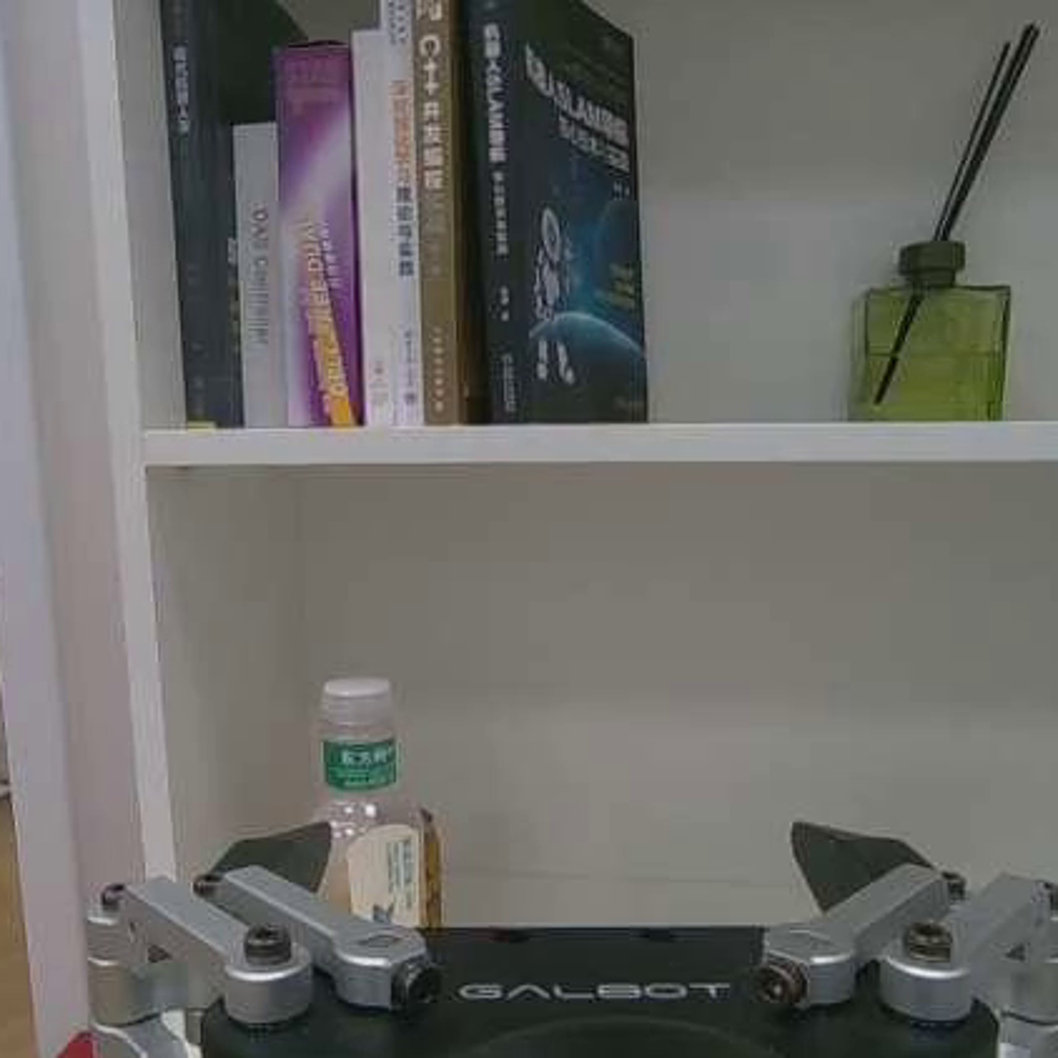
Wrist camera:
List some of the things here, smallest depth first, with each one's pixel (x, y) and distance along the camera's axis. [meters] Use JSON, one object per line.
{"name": "white book", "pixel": [372, 116], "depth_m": 0.519}
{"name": "brown book", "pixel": [452, 392], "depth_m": 0.522}
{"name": "purple book", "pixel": [314, 101], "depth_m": 0.527}
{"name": "white book", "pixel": [407, 362], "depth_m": 0.530}
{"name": "white book", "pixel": [254, 144], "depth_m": 0.544}
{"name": "clear plastic bottle", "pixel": [377, 866], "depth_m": 0.546}
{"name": "dark blue book", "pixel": [552, 81], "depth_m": 0.558}
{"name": "green glass diffuser bottle", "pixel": [928, 347], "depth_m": 0.642}

